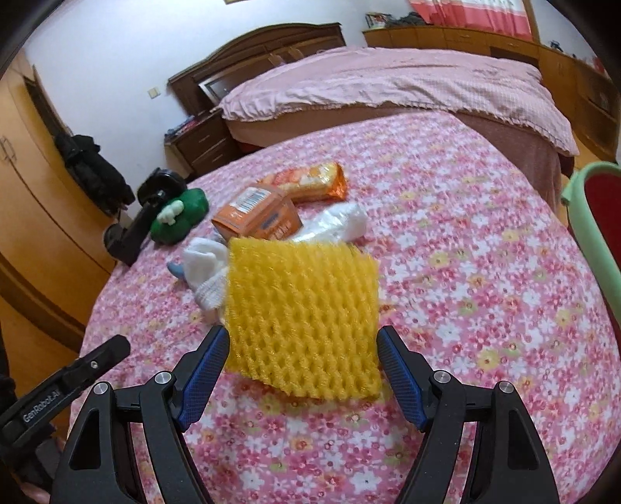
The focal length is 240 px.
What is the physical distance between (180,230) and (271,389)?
22.2 cm

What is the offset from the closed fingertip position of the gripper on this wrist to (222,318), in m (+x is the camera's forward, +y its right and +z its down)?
(0.006, -0.050, -0.005)

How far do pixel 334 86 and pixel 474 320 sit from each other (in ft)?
3.484

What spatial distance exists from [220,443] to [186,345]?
0.082 metres

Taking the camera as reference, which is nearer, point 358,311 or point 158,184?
point 358,311

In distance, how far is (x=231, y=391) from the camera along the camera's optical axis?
129 millimetres

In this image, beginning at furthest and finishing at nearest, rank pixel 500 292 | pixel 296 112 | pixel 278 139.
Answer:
pixel 278 139 → pixel 296 112 → pixel 500 292

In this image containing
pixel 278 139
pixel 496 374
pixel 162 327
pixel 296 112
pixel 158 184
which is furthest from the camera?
pixel 278 139

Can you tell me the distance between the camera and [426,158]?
199 mm

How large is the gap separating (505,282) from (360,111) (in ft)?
2.699

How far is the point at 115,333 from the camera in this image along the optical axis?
0.208 metres

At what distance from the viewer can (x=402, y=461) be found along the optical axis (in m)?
0.077

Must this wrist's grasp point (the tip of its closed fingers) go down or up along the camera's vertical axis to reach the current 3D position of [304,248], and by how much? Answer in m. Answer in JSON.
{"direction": "up", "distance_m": 0.045}

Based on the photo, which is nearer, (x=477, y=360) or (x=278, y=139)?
(x=477, y=360)

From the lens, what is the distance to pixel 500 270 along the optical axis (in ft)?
0.367

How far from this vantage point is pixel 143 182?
1.010 feet

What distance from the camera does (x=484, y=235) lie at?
0.423ft

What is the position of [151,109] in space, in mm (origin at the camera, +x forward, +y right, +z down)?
(1305, -1219, -1236)

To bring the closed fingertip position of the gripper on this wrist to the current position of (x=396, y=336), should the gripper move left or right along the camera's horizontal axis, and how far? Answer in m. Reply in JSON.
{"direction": "right", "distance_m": 0.039}

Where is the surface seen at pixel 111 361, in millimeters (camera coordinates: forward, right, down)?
(118, -137, 68)

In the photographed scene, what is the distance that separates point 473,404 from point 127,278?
1.222 ft

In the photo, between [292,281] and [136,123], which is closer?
[292,281]

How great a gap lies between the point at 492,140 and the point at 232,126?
1577 mm

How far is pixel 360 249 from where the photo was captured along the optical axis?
161 millimetres

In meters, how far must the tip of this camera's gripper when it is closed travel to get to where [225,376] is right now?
0.063

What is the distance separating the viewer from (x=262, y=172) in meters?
0.291

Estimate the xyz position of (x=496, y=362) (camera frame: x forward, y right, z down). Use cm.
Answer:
(8.6, 9.8, 5.0)
